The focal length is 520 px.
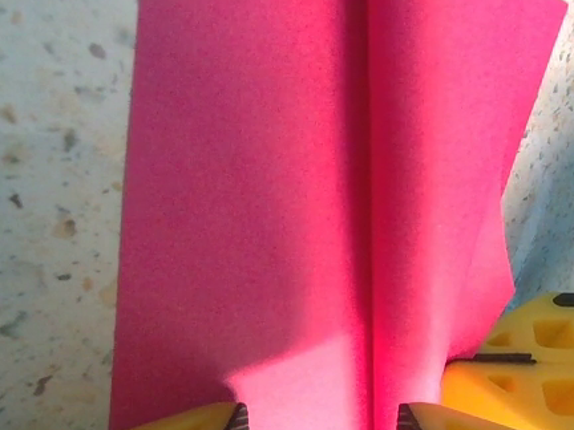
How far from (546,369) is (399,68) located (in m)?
0.088

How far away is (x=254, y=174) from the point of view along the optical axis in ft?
0.247

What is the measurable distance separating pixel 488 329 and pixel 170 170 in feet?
0.321

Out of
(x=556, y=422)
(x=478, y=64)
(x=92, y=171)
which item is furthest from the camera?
(x=556, y=422)

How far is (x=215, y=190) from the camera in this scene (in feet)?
0.237

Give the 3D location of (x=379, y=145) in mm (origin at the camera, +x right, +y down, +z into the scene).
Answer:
(15, -12, 86)

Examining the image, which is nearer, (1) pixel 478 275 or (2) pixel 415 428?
(2) pixel 415 428

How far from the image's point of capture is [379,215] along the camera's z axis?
9.2cm

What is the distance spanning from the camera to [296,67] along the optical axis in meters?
0.074

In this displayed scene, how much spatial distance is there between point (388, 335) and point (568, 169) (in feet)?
0.307

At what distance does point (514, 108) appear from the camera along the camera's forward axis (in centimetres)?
11.6

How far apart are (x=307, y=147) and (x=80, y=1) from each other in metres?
0.037

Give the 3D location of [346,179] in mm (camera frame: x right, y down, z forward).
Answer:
(10, -6, 88)

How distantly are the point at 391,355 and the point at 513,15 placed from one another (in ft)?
0.220

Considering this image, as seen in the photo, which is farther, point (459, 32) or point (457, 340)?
point (457, 340)

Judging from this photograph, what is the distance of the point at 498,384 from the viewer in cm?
12.4

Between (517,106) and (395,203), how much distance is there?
5.0cm

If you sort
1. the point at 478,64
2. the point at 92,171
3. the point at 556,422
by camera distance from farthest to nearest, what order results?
the point at 556,422
the point at 478,64
the point at 92,171

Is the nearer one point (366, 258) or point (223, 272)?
point (223, 272)

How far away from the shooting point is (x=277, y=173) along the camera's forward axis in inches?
3.06

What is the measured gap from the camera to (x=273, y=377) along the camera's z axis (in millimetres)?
93

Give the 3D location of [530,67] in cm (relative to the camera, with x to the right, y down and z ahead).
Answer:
(5.5, -3.3, 11.5)

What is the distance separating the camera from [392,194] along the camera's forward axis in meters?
0.088
